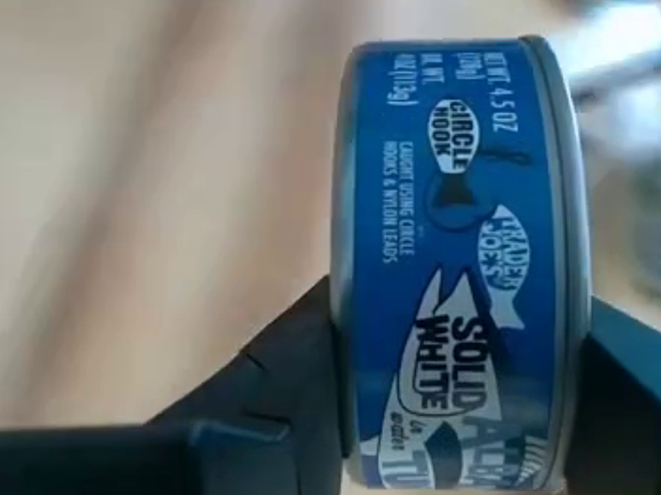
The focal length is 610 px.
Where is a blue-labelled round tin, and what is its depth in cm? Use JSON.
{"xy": [462, 264], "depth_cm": 8.0}
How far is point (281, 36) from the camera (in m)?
0.230
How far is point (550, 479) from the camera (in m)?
0.089
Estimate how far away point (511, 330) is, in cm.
8.0
